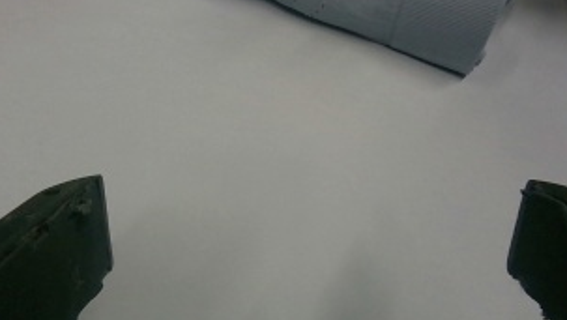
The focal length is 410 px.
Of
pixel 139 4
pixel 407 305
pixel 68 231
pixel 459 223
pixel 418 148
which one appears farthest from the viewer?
pixel 139 4

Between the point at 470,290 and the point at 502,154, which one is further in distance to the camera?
the point at 502,154

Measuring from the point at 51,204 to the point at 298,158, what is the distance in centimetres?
14.1

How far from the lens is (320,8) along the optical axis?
0.278m

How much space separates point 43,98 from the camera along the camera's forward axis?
0.679ft

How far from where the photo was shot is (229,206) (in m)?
0.179

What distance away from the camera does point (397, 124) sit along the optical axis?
230 millimetres

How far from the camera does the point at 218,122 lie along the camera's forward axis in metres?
0.213

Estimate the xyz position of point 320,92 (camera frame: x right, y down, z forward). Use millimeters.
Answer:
(22, -39, 240)

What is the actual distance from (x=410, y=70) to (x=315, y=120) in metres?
0.087

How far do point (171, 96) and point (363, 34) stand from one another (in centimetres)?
13.8

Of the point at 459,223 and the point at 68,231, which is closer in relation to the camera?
the point at 68,231

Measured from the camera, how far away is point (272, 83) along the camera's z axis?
0.785 ft

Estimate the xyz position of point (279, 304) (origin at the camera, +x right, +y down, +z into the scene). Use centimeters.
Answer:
(-0.1, 5.5, 15.2)

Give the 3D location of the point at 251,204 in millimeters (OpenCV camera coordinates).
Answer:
(-14, 20, 181)

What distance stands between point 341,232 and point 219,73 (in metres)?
0.120

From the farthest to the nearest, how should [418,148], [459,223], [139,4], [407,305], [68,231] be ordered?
[139,4], [418,148], [459,223], [407,305], [68,231]

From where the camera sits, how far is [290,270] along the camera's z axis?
0.533ft

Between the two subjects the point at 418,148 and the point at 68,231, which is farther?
the point at 418,148

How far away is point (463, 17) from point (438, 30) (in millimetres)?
15

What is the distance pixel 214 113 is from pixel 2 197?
104mm

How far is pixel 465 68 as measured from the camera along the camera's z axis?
261mm

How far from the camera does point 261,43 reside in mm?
264
